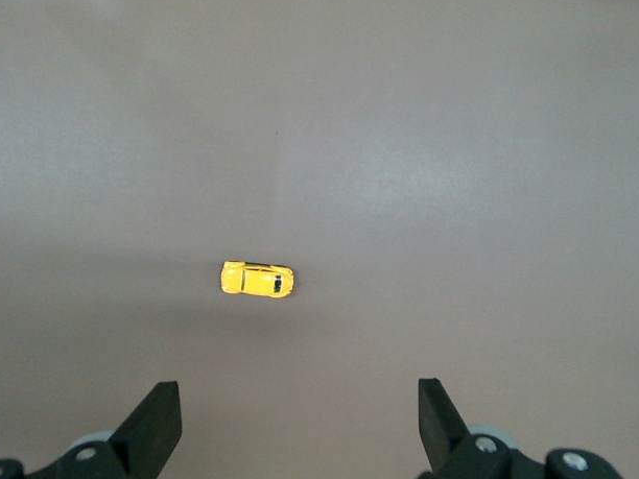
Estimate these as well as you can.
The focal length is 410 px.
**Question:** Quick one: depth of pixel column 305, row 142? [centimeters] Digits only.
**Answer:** 59.9

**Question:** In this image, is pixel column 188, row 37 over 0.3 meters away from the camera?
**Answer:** yes

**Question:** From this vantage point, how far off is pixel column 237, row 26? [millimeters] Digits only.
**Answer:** 592

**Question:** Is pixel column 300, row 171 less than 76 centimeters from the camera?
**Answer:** yes

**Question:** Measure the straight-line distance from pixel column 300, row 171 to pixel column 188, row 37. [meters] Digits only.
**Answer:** 0.258

